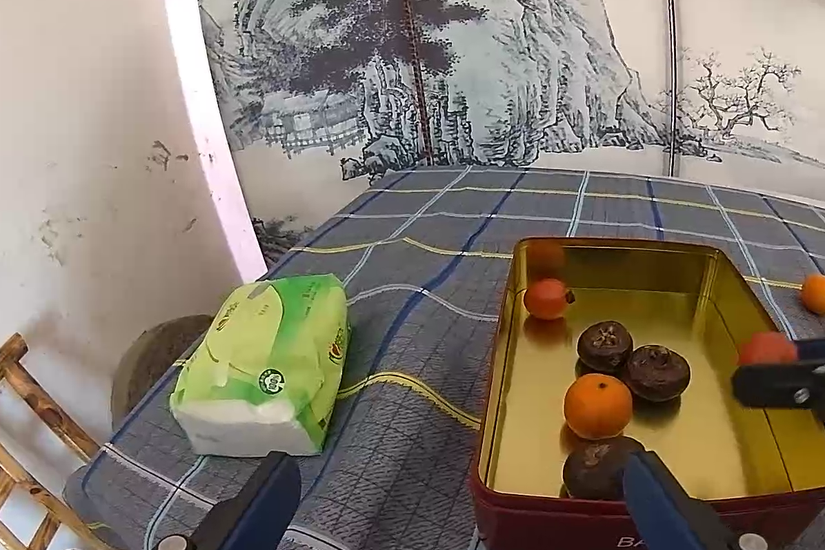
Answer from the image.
Prompt: Relative to the green tissue pack, is steering to the left a move toward or away from it? Format: JSON
Response: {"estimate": "toward"}

Prompt: If sunlight bounced off a mirror at the small red tomato @ (546, 299) and landed on the green tissue pack, which way in the frame would the reflected light travel, left or right? Format: JSON
Response: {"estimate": "left"}

Prompt: If depth is the z coordinate along the optical axis, pointing away from the lens, is the depth of the small red tomato @ (546, 299) higher than that of the painted screen? Format: JSON
Response: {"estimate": "no"}

Prompt: Which of the image's two halves, right or left, should you print if you want the small red tomato @ (546, 299) out of the print? Format: JSON
Response: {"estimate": "left"}

Prompt: After rotating the image 180 degrees, would the small red tomato @ (546, 299) be shown higher than the painted screen? Format: JSON
Response: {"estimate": "yes"}

Prompt: If the picture were mirrored top-to-bottom, would the painted screen then sit nearer the top edge than the green tissue pack? Format: JSON
Response: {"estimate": "no"}

